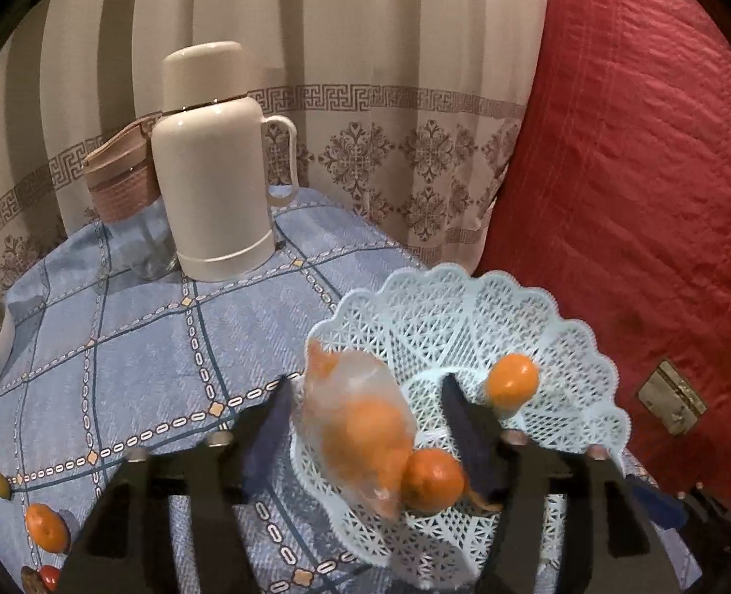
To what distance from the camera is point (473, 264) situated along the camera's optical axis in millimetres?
984

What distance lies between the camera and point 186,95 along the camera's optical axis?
0.18 meters

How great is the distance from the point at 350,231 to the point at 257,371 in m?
0.23

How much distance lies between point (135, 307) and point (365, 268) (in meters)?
0.26

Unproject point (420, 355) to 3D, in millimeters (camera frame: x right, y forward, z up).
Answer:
(43, 225, -45)

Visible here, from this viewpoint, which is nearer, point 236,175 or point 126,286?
point 236,175

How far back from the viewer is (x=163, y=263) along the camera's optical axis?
1.008ft

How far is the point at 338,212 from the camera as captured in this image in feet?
1.40

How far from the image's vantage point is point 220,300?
265mm

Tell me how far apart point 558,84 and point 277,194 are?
0.91 m

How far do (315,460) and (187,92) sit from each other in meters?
0.30

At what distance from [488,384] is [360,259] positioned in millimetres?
194

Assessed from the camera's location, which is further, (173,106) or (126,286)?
(126,286)

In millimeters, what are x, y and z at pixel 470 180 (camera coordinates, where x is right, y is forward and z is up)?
(296, 758, 330)

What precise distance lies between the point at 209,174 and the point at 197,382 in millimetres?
181

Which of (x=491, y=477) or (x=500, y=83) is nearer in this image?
(x=491, y=477)

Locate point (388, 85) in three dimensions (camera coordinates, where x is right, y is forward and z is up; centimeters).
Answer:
(4.8, 50.8, 44.2)

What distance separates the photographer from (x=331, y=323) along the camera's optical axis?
186 millimetres

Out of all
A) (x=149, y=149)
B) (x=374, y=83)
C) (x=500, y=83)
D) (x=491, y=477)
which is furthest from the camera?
(x=500, y=83)

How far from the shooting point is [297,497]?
148 mm

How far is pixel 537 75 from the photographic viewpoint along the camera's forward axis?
652 millimetres

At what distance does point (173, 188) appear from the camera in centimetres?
22.9

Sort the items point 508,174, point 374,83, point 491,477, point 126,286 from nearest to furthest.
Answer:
point 491,477 < point 126,286 < point 374,83 < point 508,174
